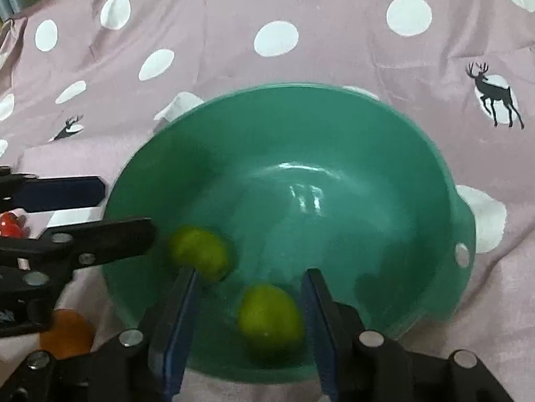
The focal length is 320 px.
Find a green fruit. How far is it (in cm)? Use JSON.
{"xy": [197, 247], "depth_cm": 20.7}
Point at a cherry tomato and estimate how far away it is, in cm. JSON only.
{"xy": [8, 219], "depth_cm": 29.3}
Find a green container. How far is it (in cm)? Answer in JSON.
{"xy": [308, 177], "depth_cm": 26.1}
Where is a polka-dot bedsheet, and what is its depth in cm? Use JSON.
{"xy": [433, 1], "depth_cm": 33.3}
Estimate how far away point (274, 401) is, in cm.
15.9
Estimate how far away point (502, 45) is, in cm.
29.0
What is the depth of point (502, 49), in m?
0.292
